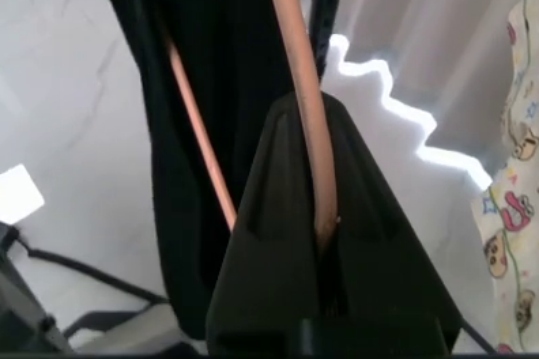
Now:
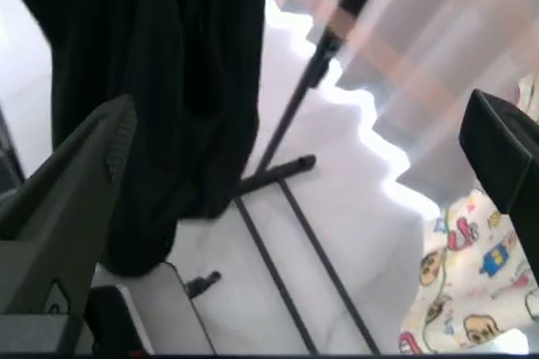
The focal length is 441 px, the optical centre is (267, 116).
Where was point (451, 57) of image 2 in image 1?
[449, 4]
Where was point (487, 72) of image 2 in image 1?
[492, 8]
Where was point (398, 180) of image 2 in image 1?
[428, 143]
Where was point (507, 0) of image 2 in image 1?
out of view
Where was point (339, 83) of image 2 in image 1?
[348, 58]
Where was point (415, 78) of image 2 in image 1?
[420, 34]
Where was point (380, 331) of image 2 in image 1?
[460, 298]
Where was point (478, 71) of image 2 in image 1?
[482, 9]
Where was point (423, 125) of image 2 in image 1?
[443, 78]
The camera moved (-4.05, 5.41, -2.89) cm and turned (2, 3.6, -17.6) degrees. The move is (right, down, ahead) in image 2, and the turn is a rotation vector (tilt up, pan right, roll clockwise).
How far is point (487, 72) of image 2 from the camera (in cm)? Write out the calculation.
Match in image 1: (492, 8)
Lens distortion: small
With the camera's turn undone = (492, 8) rotated by (-2, -3.6, 17.6) degrees = (476, 93)
Disparity in y = 93 - 72 = 21 px
Pixels from centre = 93 - 116 = -23 px
Depth = (focal length * move down - pixels from centre * move ahead) / disparity = (441 * 5.41 - (-23) * (-2.89)) / 21 = (2385.81 - 66.47) / 21 = 2319.34 / 21 = 110.4 cm
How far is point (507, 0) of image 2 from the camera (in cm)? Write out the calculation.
Match in image 1: out of view, so can't triangulate
Depth ~ 101.5 cm
